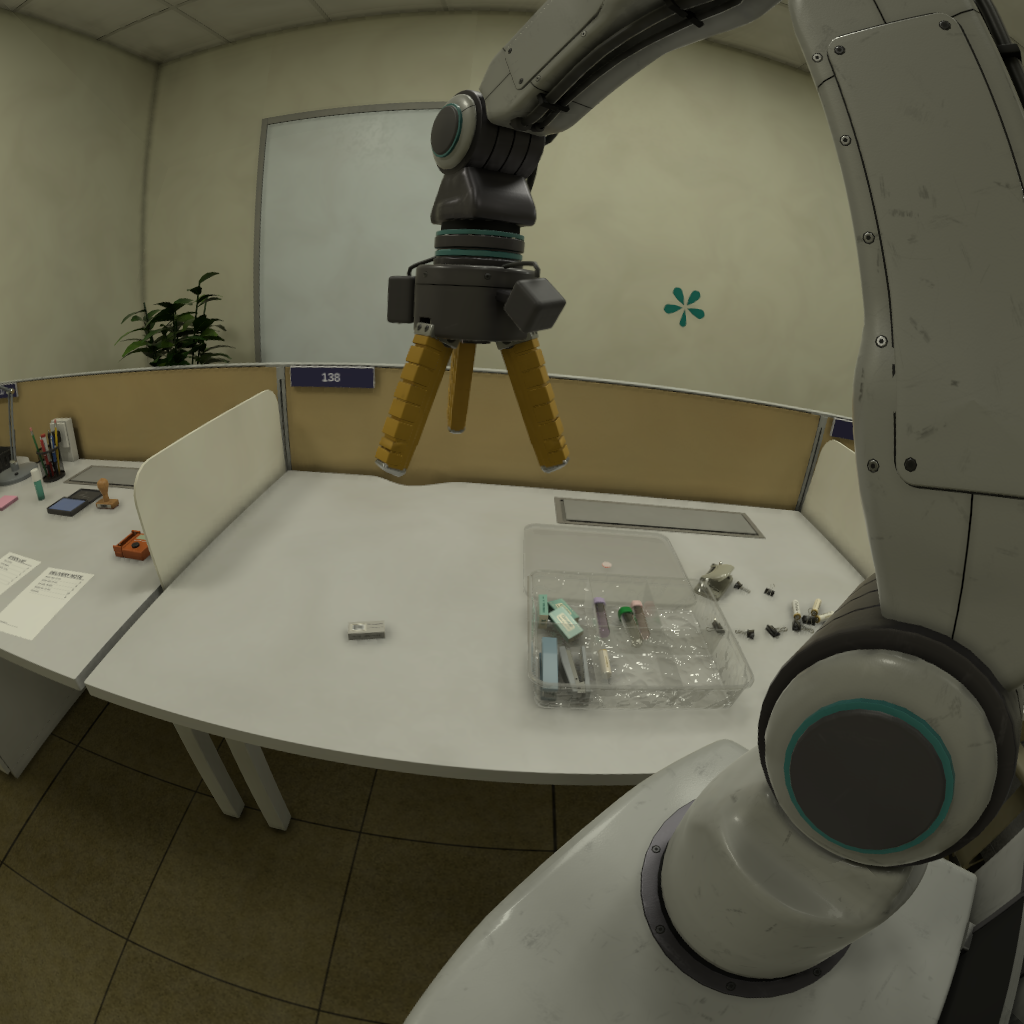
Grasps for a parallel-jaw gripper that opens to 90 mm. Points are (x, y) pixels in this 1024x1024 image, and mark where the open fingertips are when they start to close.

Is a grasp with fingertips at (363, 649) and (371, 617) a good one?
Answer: Yes

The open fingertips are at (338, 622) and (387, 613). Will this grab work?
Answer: No

